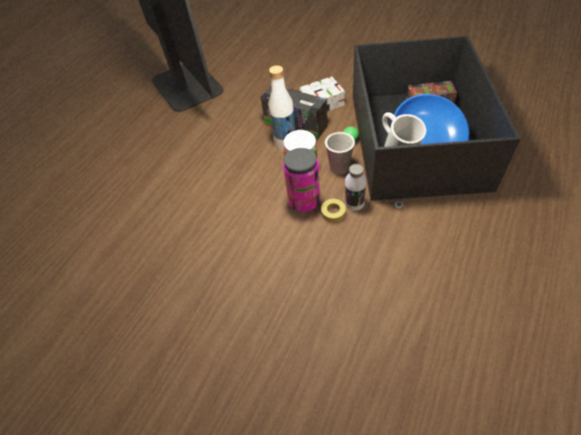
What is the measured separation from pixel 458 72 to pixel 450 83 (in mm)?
45

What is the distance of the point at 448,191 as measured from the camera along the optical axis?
996mm

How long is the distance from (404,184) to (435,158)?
0.097 metres

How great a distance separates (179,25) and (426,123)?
2.210 ft

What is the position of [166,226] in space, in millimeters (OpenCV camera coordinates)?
(-298, 22, 1026)

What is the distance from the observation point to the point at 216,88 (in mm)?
1328

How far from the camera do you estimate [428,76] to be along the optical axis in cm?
119.9

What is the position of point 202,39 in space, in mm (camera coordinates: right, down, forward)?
(-315, -640, 1530)

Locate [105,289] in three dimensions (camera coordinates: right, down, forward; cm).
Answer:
(-40.5, 15.8, 93.5)

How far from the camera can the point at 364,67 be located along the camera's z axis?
1174 millimetres

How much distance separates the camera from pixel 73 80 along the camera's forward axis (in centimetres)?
143.7

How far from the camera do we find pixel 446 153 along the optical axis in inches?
35.28

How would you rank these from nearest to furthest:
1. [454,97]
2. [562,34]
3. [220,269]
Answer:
[220,269] < [454,97] < [562,34]

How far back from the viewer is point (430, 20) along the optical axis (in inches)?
58.41

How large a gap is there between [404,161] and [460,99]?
40.8cm

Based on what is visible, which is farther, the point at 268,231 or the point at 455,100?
the point at 455,100

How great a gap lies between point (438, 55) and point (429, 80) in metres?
0.080

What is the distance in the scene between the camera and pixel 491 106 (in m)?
0.980

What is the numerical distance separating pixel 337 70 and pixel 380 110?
0.783 feet

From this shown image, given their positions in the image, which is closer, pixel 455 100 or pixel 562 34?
pixel 455 100

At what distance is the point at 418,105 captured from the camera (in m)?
1.059

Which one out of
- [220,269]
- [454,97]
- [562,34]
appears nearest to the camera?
[220,269]
